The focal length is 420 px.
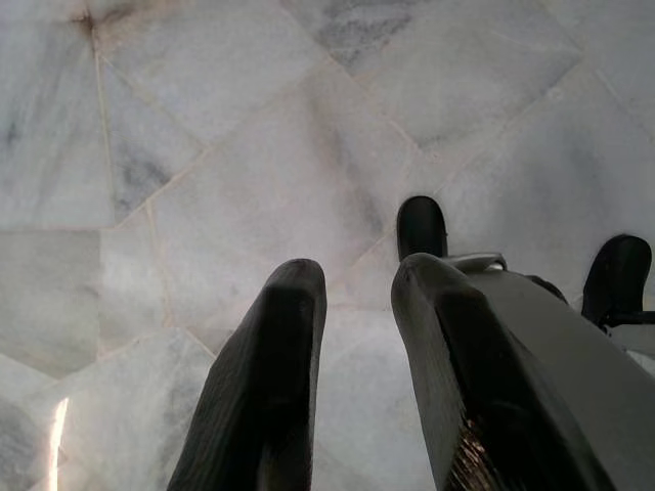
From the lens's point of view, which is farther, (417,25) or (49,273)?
(49,273)

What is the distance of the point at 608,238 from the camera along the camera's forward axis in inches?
24.30

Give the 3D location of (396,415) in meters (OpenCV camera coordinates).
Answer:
(0.106, 0.275, 0.668)

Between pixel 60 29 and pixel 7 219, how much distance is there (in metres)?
0.325

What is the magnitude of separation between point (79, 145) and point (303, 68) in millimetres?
386

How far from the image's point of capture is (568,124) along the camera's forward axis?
605 mm

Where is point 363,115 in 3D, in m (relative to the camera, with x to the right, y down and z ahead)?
(0.050, -0.196, 0.626)

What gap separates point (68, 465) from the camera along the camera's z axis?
0.752 m

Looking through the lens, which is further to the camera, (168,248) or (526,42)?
(168,248)

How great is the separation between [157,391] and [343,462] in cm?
33.9

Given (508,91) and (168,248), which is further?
(168,248)

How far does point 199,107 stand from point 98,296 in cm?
35.8

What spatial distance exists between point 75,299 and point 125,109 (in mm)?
330

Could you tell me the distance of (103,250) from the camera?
0.691 m

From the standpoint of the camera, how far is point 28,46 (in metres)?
0.662

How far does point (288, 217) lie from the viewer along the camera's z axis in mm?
655

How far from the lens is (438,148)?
0.623m

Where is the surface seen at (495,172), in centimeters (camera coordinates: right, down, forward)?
(24.7, -10.9, 62.0)

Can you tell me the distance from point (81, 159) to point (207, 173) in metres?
0.214

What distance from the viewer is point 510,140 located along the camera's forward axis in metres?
0.613

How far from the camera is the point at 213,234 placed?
67.0 cm
